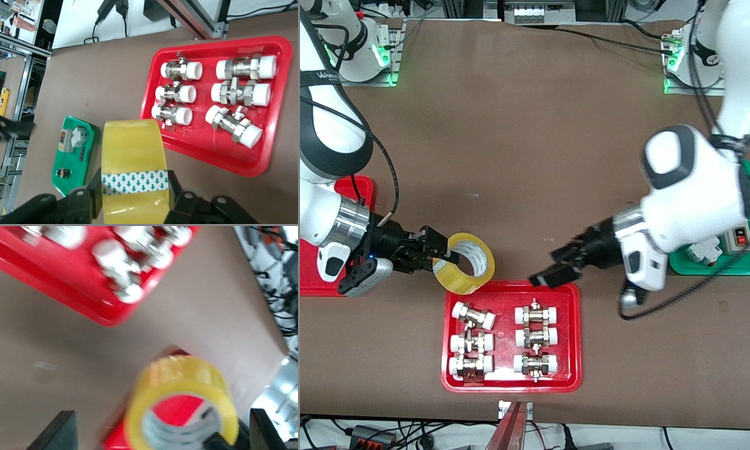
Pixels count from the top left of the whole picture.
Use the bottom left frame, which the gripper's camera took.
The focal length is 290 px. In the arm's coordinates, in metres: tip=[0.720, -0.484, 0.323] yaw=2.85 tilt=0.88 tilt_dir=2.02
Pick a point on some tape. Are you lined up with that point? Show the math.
Tape: at (166, 385)
Spot straight below the gripper: (8, 230)
Offset right in the image ≈ 0.052 m
Offset up in the image ≈ -0.103 m
Image right, in the arm's axes = (cos(yaw), sin(yaw)) = (cos(2.85), sin(2.85)) = (-0.958, 0.287)
Image up, in the arm's axes = (-sin(yaw), cos(yaw)) = (-0.287, -0.958)
Move = offset right * image right + offset up * image up = 0.052 * (-0.958, 0.287) + (-0.103) * (-0.287, -0.958) = (-0.020, 0.114) m
Goal = tip + move = (0.720, -0.484) + (-0.020, 0.114) = (0.700, -0.370) m
Length of the move = sqrt((-0.020)^2 + 0.114^2) = 0.116 m
Lined up (within 0.02 m)? 0.116 >= 0.02, so no
